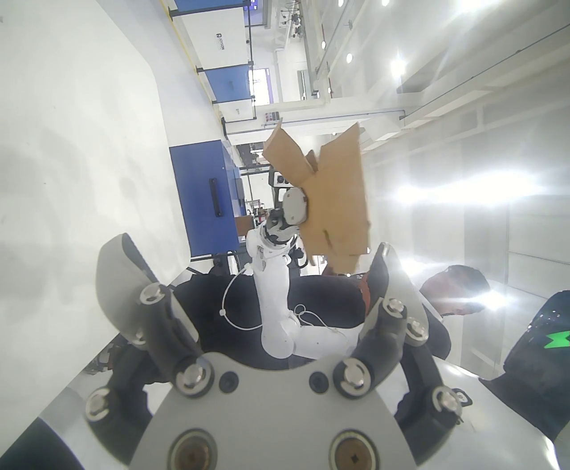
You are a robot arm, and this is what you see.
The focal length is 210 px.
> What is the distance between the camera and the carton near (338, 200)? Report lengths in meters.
0.254
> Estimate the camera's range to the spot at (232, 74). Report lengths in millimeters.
4254
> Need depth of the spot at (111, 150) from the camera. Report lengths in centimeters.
37.5
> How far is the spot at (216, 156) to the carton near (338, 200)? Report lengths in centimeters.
62.6
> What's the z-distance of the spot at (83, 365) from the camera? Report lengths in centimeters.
24.7
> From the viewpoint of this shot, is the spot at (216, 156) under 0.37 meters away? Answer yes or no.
No.
